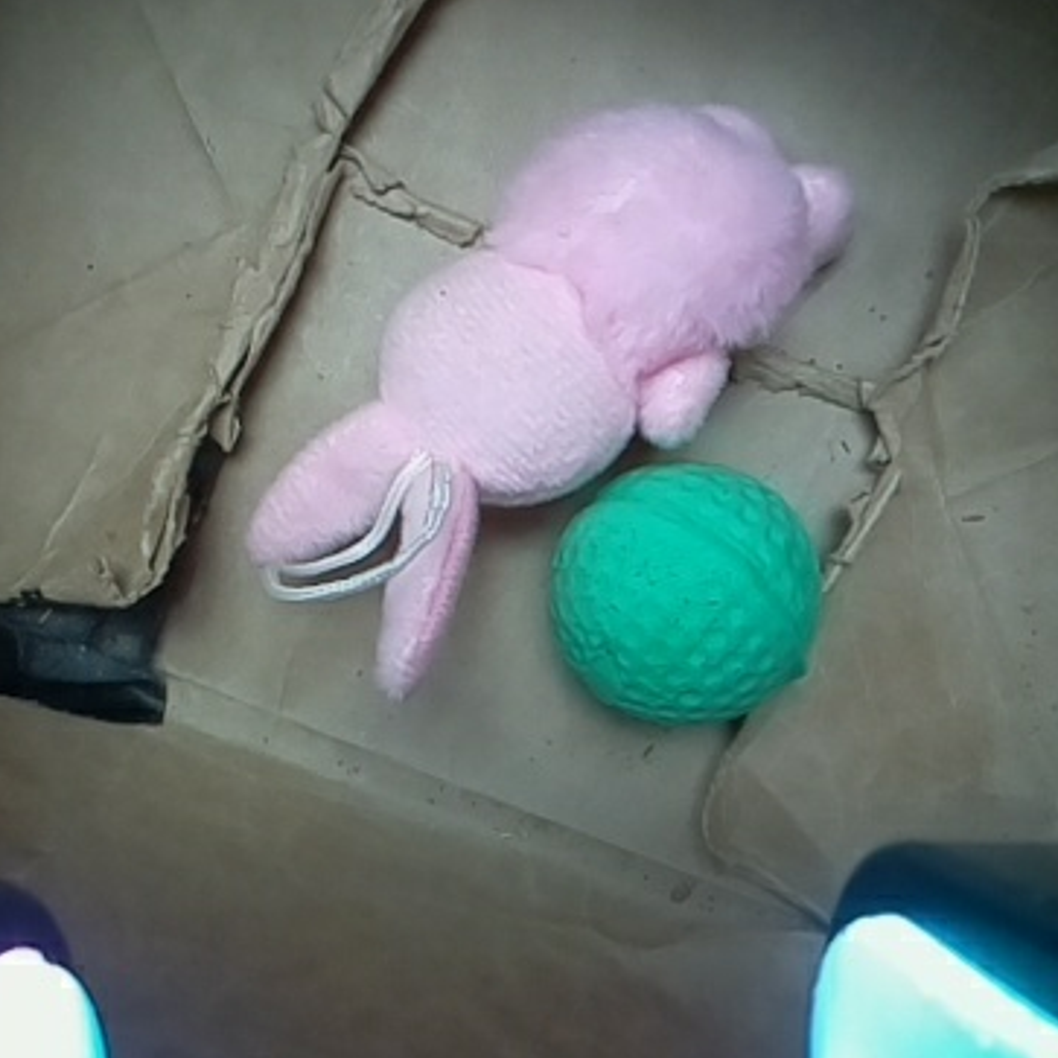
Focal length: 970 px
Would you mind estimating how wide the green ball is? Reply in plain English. A gripper closing on the green ball needs an opening of about 38 millimeters.
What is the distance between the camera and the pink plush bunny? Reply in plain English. In camera coordinates, the pink plush bunny has a depth of 122 millimeters.
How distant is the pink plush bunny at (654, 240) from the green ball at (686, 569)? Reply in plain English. From the green ball at (686, 569) to the pink plush bunny at (654, 240) it is 43 millimeters.
